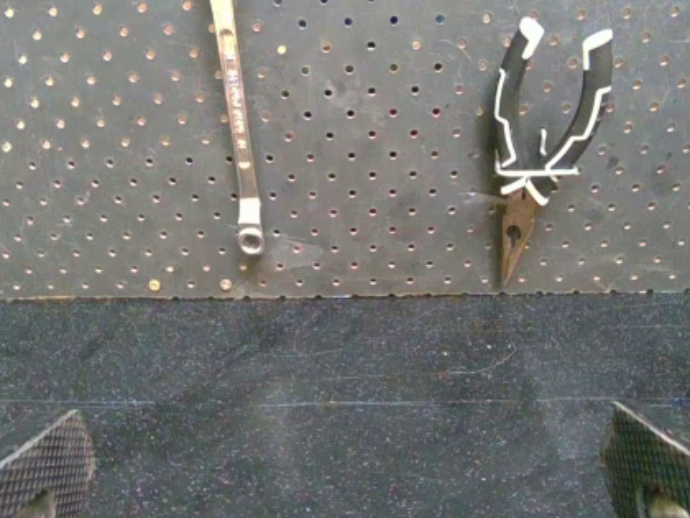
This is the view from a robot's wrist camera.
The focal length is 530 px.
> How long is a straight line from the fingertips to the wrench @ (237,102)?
The distance separating the wrench @ (237,102) from the fingertips is 24.9 centimeters.
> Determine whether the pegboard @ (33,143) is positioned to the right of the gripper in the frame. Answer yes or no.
no
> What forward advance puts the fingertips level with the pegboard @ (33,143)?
Along where the gripper points, the separation between its tips and the pegboard @ (33,143) is 24.6 centimeters.
